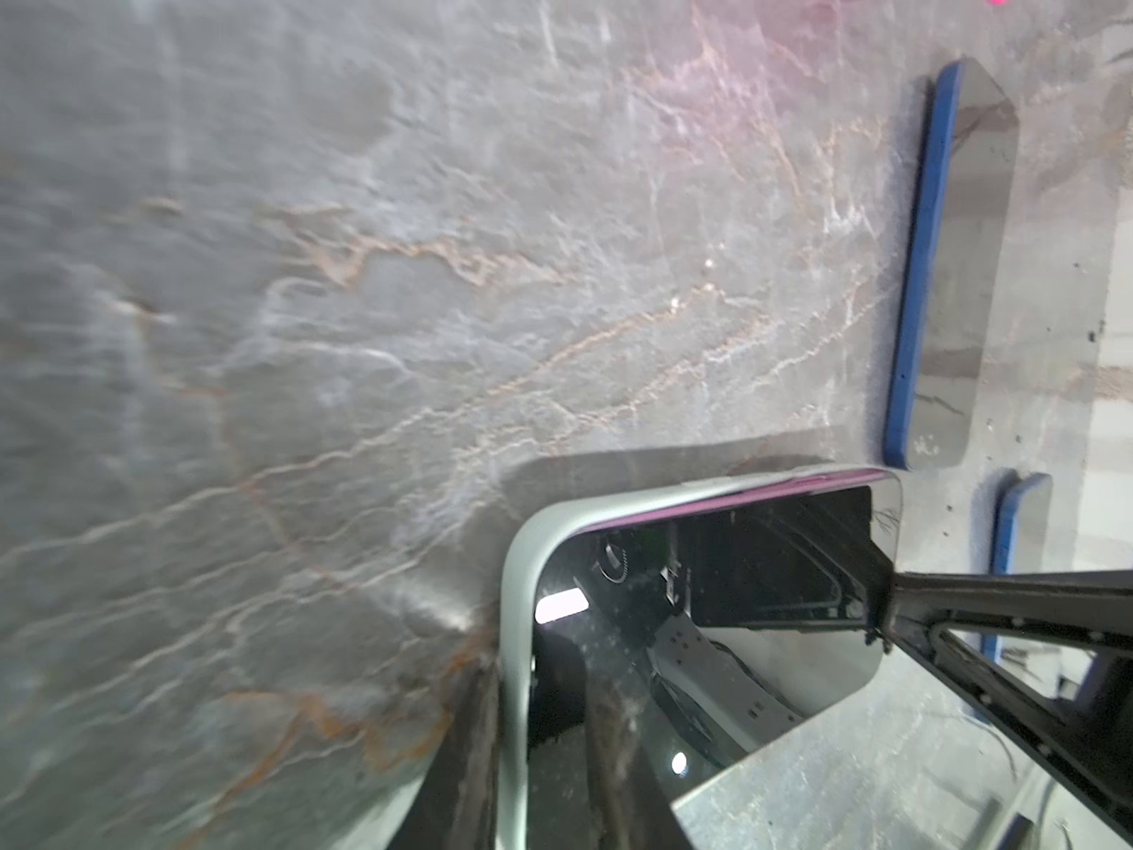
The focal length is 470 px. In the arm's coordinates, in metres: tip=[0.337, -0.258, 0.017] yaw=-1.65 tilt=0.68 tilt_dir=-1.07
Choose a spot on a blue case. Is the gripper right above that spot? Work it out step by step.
Blue case: pixel (952, 78)
Where the gripper would land: (536, 693)
Offset right in the image ≈ 0.180 m
Offset up in the image ≈ 0.158 m
Image right, in the arm's axes = (cos(yaw), sin(yaw)) = (cos(-1.65), sin(-1.65)) = (-0.079, -0.997)
Image up, in the arm's axes = (-sin(yaw), cos(yaw)) = (0.997, -0.079)
Move = offset right * image right + offset up * image up = 0.180 * (-0.079, -0.997) + 0.158 * (0.997, -0.079) = (0.143, -0.192) m
New position = tip + move = (0.337, -0.258) + (0.143, -0.192) = (0.480, -0.450) m
Distance to move = sqrt(0.143^2 + (-0.192)^2) = 0.239 m
Lined up (within 0.02 m)? 0.239 >= 0.02, so no
